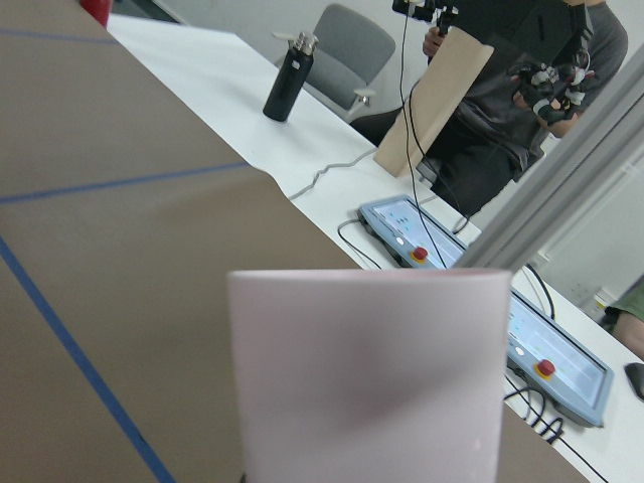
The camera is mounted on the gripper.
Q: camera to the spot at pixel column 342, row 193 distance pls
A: 107.8 cm
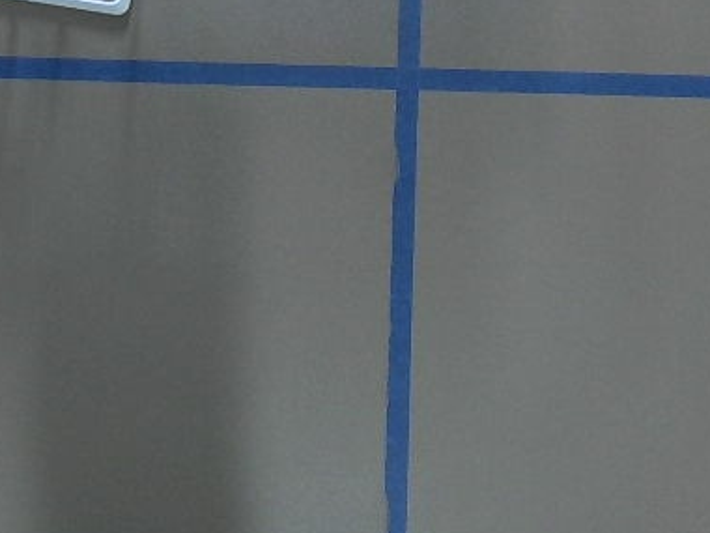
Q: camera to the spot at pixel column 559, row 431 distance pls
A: 38.1 cm
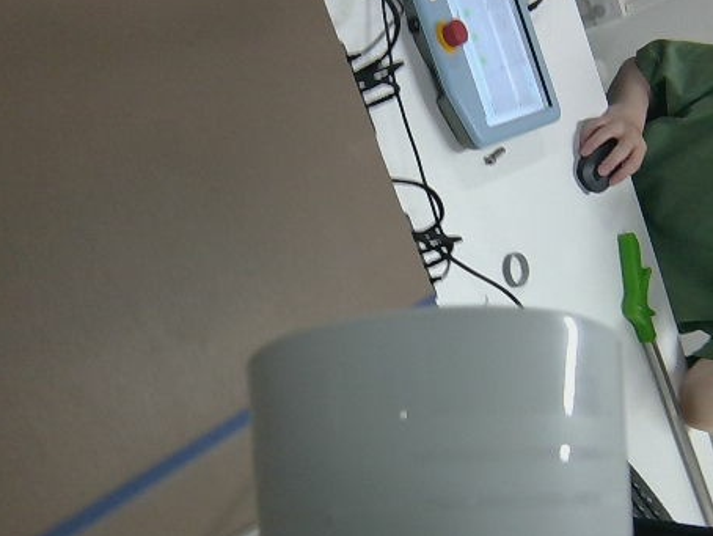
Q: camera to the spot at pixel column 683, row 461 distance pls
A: 111.5 cm
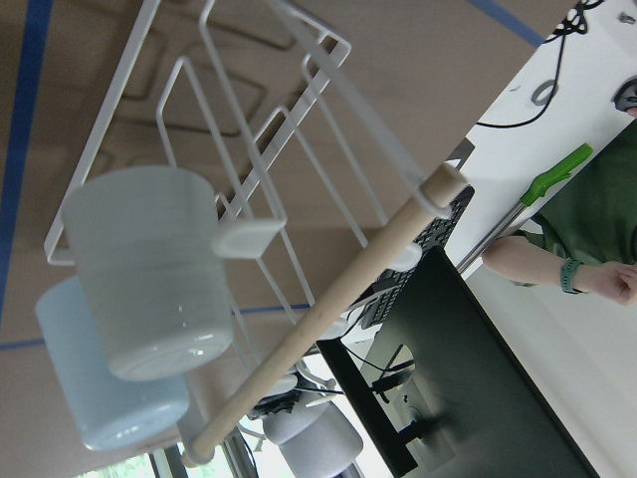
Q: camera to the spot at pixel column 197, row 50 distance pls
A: 27.4 cm
